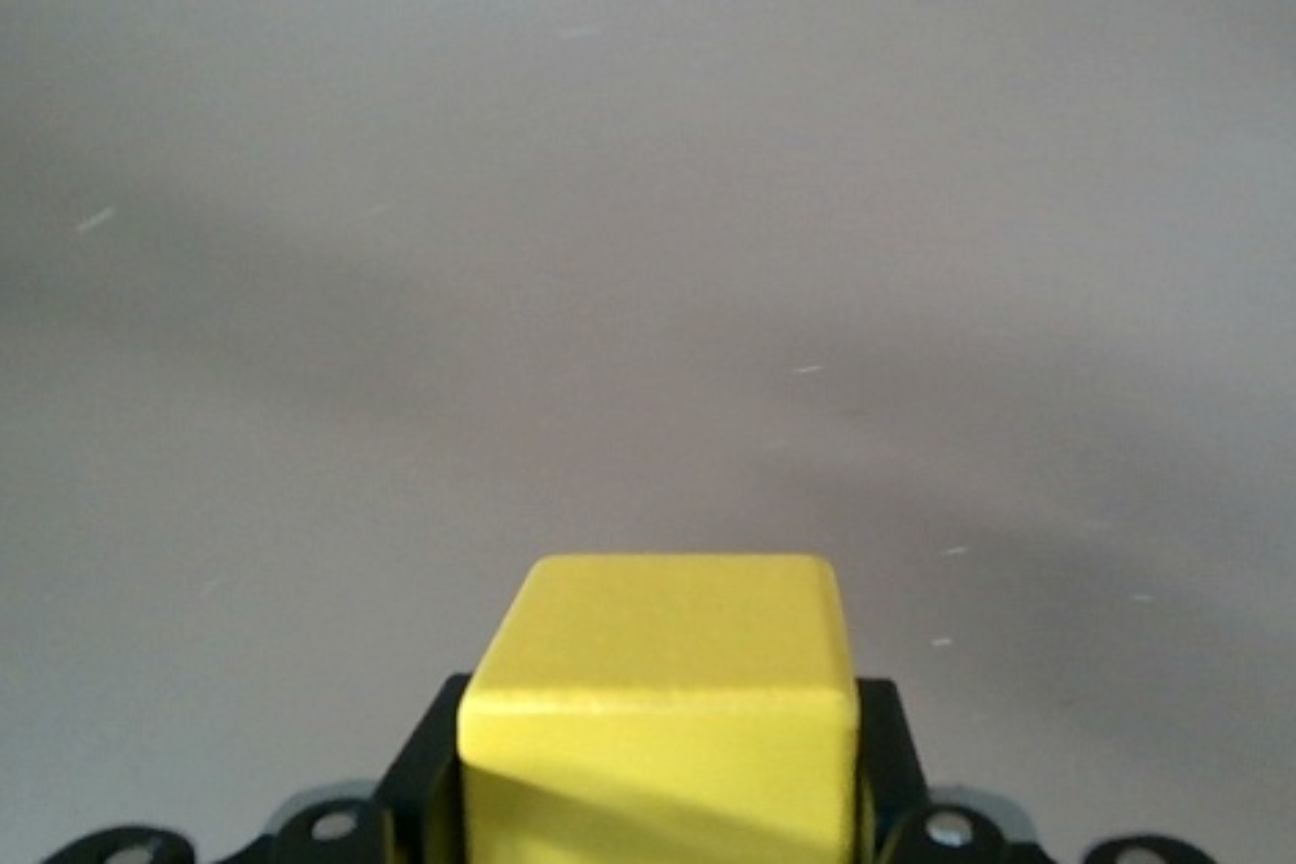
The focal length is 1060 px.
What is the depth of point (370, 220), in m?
0.376
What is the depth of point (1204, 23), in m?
0.346
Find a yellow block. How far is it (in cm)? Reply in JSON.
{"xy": [660, 709], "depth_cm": 12.9}
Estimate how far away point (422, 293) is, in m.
0.382
